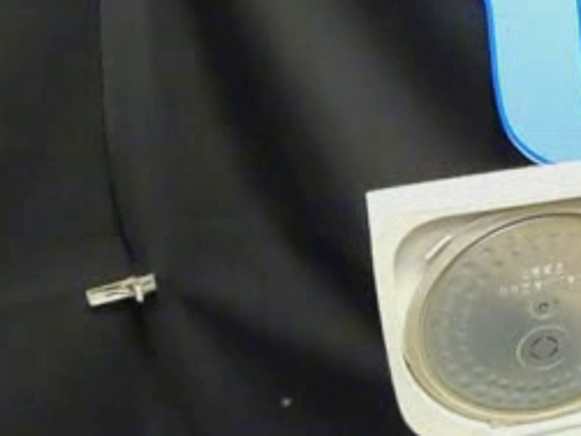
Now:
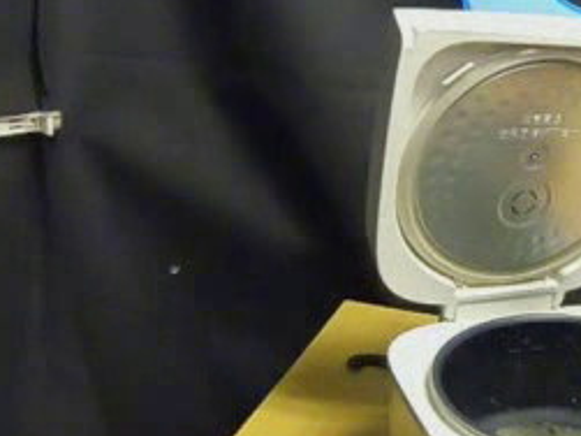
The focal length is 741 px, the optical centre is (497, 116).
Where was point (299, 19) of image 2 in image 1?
[353, 168]
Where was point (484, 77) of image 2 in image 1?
[469, 244]
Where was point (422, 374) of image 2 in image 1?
out of view
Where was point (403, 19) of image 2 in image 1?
[374, 203]
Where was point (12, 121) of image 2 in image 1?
[108, 290]
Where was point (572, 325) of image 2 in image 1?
out of view
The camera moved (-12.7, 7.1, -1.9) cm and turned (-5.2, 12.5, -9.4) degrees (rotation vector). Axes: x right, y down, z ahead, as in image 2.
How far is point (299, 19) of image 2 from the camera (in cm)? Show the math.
Same point in image 1: (353, 168)
Lens distortion: too large to triangulate
Estimated depth ≈ 84.1 cm
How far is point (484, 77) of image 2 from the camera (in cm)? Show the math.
Same point in image 1: (469, 244)
Lens distortion: too large to triangulate
Estimated depth ≈ 49.6 cm
